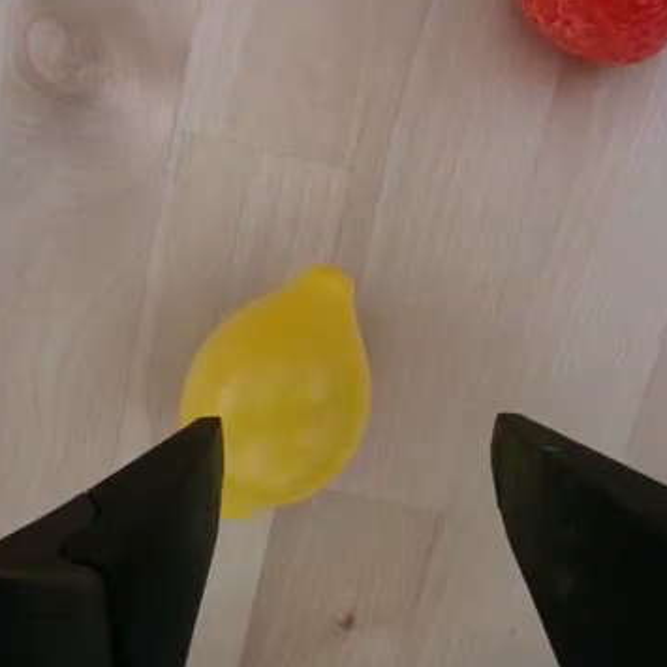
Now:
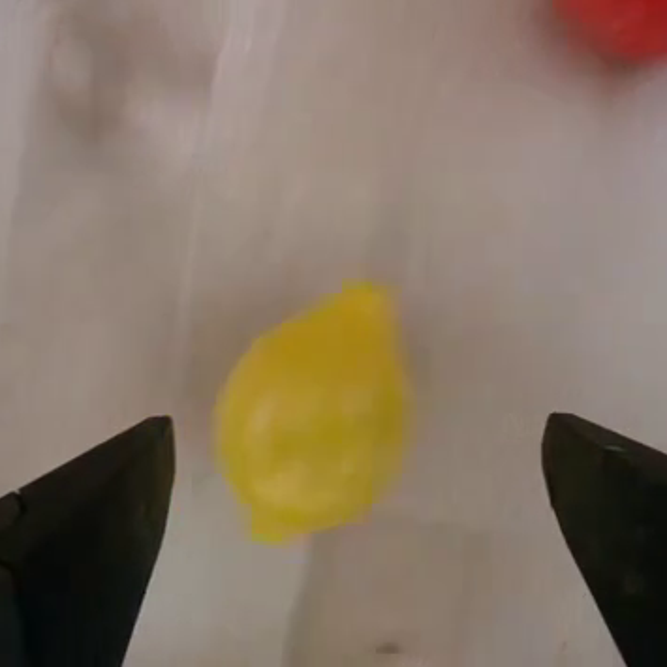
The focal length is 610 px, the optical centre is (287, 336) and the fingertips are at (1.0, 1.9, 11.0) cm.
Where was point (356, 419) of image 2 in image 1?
[319, 399]
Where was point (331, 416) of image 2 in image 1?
[295, 395]
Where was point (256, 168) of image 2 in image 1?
[227, 153]
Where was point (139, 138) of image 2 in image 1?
[112, 120]
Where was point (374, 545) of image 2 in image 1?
[335, 523]
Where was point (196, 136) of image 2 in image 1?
[168, 120]
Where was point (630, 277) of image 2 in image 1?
[581, 273]
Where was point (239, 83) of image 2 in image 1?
[212, 67]
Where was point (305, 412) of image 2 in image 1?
[271, 391]
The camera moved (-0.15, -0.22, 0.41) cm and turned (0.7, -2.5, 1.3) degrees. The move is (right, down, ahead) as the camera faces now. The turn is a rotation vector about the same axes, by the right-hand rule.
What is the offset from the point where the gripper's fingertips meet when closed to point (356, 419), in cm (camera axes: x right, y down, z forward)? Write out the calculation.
In image 1: (319, 399)
Lens distortion: small, but there's too little parallax to triangulate reliably
Depth by eye ≈ 13.2 cm
Right of the camera = (x - centre x) × depth / focal length = (356 - 287) × 13.2 / 610 = 1.5 cm
Down from the camera = (y - centre y) × depth / focal length = (419 - 336) × 13.2 / 610 = 1.8 cm
From the fingertips = (right, down, depth) - fingertips = (1.5, 1.8, 13.2) - (1.0, 1.9, 11.0) = (0.5, -0.1, 2.2) cm
Between the fingers? no
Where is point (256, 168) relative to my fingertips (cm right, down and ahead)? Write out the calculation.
In image 1: (227, 153)
Lens distortion: small
Without the rotation = (227, 153) rotated by (-0.7, 2.5, -1.3) degrees = (250, 163)
Shift in x = 250 - 256 = -6 px, too small to triangulate
Depth by eye ≈ 13.4 cm
Right of the camera = (x - centre x) × depth / focal length = (256 - 287) × 13.4 / 610 = -0.7 cm
Down from the camera = (y - centre y) × depth / focal length = (168 - 336) × 13.4 / 610 = -3.7 cm
From the fingertips = (right, down, depth) - fingertips = (-0.7, -3.7, 13.4) - (1.0, 1.9, 11.0) = (-1.7, -5.6, 2.4) cm
Between the fingers? no
